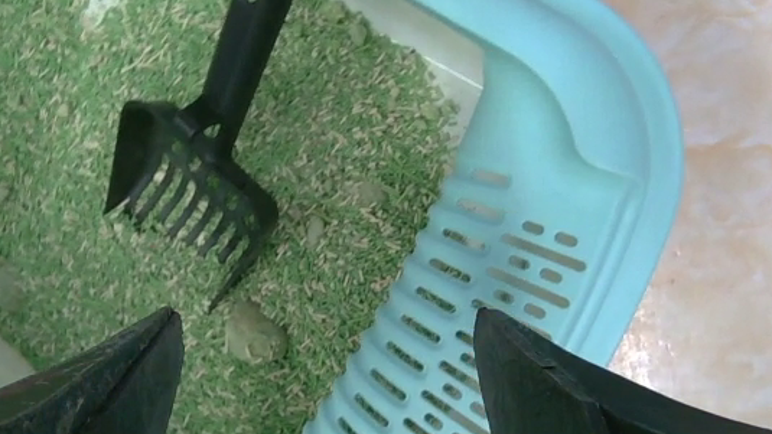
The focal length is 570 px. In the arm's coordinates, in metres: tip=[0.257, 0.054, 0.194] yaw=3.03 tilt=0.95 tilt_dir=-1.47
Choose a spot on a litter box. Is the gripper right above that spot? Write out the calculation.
Litter box: pixel (546, 229)
Where the gripper would land: (395, 299)
Offset right in the picture ≈ 0.058 m
Offset up in the picture ≈ 0.027 m
Picture right, in the arm's axes = (cos(yaw), sin(yaw)) = (cos(3.03), sin(3.03)) = (-0.994, 0.111)
Picture up, in the arm's axes = (-sin(yaw), cos(yaw)) = (-0.111, -0.994)
Move = offset right * picture right + offset up * picture up = 0.058 * (-0.994, 0.111) + 0.027 * (-0.111, -0.994) = (-0.061, -0.020) m
Target = tip + move = (0.257, 0.054) + (-0.061, -0.020) = (0.196, 0.034) m
Length of the move = sqrt((-0.061)^2 + (-0.020)^2) = 0.064 m
Lined up (within 0.02 m)? 0.064 >= 0.02, so no
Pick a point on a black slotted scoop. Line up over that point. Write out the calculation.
Black slotted scoop: pixel (178, 178)
Where the gripper would land: (395, 299)
Offset right in the picture ≈ -0.147 m
Offset up in the picture ≈ 0.066 m
Picture right, in the arm's axes = (cos(yaw), sin(yaw)) = (cos(3.03), sin(3.03)) = (-0.994, 0.111)
Picture up, in the arm's axes = (-sin(yaw), cos(yaw)) = (-0.111, -0.994)
Move = offset right * picture right + offset up * picture up = -0.147 * (-0.994, 0.111) + 0.066 * (-0.111, -0.994) = (0.139, -0.082) m
Target = tip + move = (0.257, 0.054) + (0.139, -0.082) = (0.396, -0.028) m
Length of the move = sqrt(0.139^2 + (-0.082)^2) = 0.161 m
Lined up before the move (within 0.02 m)? 0.161 >= 0.02, so no
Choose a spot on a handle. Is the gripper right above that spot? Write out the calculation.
Handle: pixel (254, 20)
Where the gripper would land: (395, 299)
Offset right in the picture ≈ -0.049 m
Offset up in the picture ≈ 0.108 m
Picture right, in the arm's axes = (cos(yaw), sin(yaw)) = (cos(3.03), sin(3.03)) = (-0.994, 0.111)
Picture up, in the arm's axes = (-sin(yaw), cos(yaw)) = (-0.111, -0.994)
Move = offset right * picture right + offset up * picture up = -0.049 * (-0.994, 0.111) + 0.108 * (-0.111, -0.994) = (0.037, -0.113) m
Target = tip + move = (0.257, 0.054) + (0.037, -0.113) = (0.294, -0.059) m
Length of the move = sqrt(0.037^2 + (-0.113)^2) = 0.119 m
Lined up (within 0.02 m)? 0.119 >= 0.02, so no
